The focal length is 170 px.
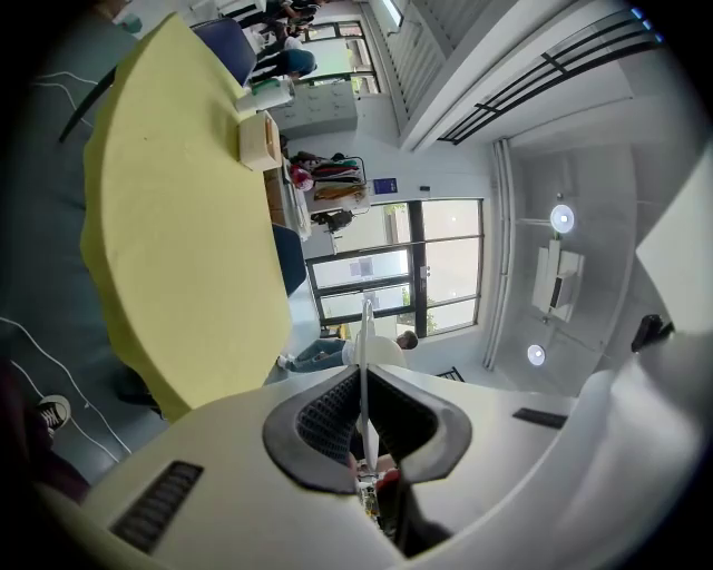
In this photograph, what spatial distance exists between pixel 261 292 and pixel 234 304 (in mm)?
166

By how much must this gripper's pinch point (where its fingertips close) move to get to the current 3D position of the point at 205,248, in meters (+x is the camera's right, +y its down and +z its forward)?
(-0.395, -0.141, 0.226)

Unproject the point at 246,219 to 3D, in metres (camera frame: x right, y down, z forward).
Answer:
(-0.412, -0.235, 0.533)

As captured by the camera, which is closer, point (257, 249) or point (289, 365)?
point (257, 249)

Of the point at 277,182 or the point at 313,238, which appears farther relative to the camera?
the point at 313,238

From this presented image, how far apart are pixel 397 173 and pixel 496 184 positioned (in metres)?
2.571

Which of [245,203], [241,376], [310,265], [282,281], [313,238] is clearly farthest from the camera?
[310,265]

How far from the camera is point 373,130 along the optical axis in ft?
8.573

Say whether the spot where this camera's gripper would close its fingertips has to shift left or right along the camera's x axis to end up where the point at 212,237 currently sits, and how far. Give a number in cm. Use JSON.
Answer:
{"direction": "left", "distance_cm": 40.1}

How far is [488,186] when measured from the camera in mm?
3048

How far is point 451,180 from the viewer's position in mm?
2997

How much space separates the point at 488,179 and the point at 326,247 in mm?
4042

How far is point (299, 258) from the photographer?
89.0 centimetres

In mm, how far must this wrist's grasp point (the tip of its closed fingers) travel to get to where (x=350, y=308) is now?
3973

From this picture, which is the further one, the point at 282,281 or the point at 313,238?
the point at 313,238

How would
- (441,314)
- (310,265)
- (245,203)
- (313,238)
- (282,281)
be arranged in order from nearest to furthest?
(245,203), (282,281), (313,238), (310,265), (441,314)

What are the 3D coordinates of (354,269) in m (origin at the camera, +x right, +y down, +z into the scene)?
(-0.085, -0.302, 3.760)

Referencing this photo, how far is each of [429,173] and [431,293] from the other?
2779mm

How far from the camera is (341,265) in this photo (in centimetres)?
370.3

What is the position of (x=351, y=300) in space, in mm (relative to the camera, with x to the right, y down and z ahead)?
(-169, 396, 3965)

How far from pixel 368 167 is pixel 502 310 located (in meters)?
4.653

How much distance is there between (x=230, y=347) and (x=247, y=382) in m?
0.125

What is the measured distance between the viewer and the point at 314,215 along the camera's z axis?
2.765 metres

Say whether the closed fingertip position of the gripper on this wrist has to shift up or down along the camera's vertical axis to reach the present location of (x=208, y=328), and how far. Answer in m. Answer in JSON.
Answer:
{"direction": "down", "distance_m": 0.055}

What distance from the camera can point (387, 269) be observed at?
12.530 ft

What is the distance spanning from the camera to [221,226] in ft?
1.302

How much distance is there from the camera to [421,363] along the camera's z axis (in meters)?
4.286
